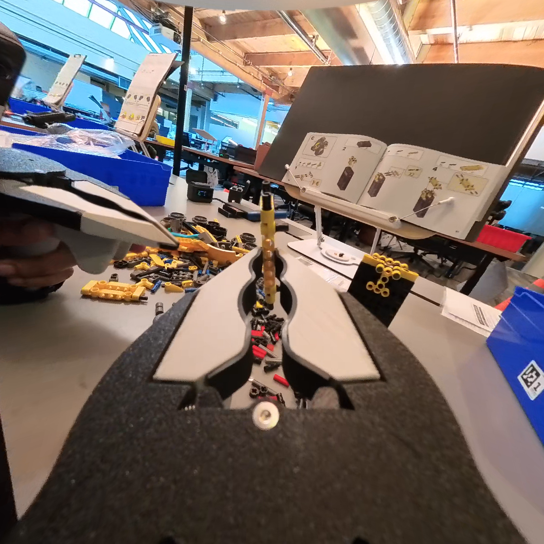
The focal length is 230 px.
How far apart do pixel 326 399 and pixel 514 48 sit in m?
6.199

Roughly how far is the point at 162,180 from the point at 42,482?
0.582m

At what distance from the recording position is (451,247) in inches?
59.41

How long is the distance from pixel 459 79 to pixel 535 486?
1.836ft

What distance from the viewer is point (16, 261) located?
0.190 metres

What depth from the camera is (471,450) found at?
0.649 ft

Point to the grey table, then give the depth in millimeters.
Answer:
[73,338], 198 millimeters

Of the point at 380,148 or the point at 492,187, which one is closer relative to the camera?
the point at 492,187

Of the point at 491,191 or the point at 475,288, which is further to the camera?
the point at 475,288

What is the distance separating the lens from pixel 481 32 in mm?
3484

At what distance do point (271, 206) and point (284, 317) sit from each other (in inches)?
7.99

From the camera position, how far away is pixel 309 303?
9.1 cm

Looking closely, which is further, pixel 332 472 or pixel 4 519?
pixel 4 519

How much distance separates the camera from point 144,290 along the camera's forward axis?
27.0 centimetres

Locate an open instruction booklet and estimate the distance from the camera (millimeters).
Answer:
(382,173), 426 millimeters

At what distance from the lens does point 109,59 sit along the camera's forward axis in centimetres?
499.1

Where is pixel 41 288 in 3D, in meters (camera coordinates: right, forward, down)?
(-0.223, 0.221, 0.015)

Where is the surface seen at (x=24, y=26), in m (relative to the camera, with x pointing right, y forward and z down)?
(-4.472, 4.129, -4.446)

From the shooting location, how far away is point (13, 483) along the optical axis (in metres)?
0.116
